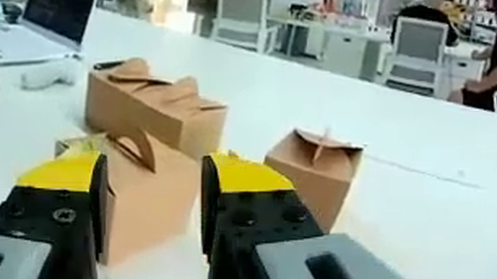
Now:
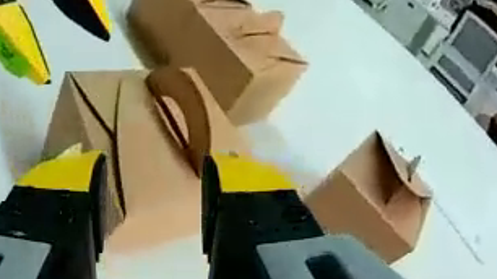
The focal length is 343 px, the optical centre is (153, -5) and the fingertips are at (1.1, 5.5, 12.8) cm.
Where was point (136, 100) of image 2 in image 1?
[103, 145]
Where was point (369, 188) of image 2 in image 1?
[296, 160]
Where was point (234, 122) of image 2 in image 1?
[188, 155]
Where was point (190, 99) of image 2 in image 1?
[140, 139]
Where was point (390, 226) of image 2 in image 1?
[321, 175]
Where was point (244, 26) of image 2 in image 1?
[168, 95]
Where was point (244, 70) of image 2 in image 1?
[175, 121]
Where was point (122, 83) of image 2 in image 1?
[91, 140]
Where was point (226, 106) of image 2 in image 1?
[174, 147]
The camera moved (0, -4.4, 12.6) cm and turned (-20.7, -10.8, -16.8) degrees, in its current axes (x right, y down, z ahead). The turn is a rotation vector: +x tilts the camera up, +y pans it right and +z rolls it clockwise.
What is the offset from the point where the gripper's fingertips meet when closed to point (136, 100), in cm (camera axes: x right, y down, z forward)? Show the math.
Match in image 1: (103, 145)
Lens distortion: too large to triangulate
Depth by eye ≈ 18.4 cm
Right of the camera ≈ -0.9 cm
Down from the camera ≈ 5.9 cm
From the fingertips = (right, down, depth) − fingertips = (-0.9, 5.9, 18.4) − (1.1, 5.5, 12.8) = (-2.0, 0.4, 5.6) cm
Between the fingers? no
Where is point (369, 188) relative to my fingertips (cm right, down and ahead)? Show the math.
Match in image 1: (296, 160)
Lens distortion: too large to triangulate
Depth by eye ≈ 18.3 cm
Right of the camera ≈ 15.7 cm
Down from the camera ≈ 14.1 cm
From the fingertips = (right, down, depth) − fingertips = (15.7, 14.1, 18.3) − (1.1, 5.5, 12.8) = (14.6, 8.6, 5.5) cm
Between the fingers? no
